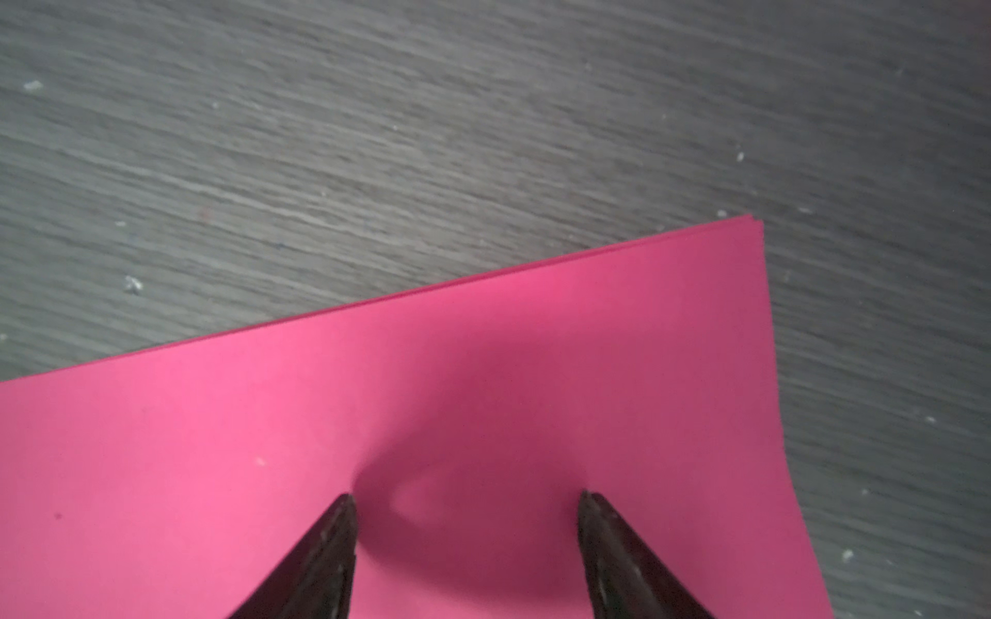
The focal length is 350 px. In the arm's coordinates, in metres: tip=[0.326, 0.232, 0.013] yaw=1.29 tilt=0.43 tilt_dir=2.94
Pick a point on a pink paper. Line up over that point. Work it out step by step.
Pink paper: pixel (469, 398)
Where the gripper would land: (480, 510)
Gap right in the image ≈ -0.003 m
Gap up in the image ≈ 0.030 m
Image right, in the arm's axes = (cos(yaw), sin(yaw)) = (cos(1.29), sin(1.29)) = (0.277, 0.961)
Image up, in the arm's axes = (-sin(yaw), cos(yaw)) = (-0.961, 0.277)
Move = gap right × image right + gap up × image up = -0.003 × (0.277, 0.961) + 0.030 × (-0.961, 0.277) = (-0.030, 0.005) m
Goal = tip + move = (0.326, 0.232) + (-0.030, 0.005) = (0.296, 0.237) m
Distance to move = √((-0.030)² + 0.005²) = 0.030 m
Lined up to begin with (within 0.02 m)? 0.030 ≥ 0.02, so no
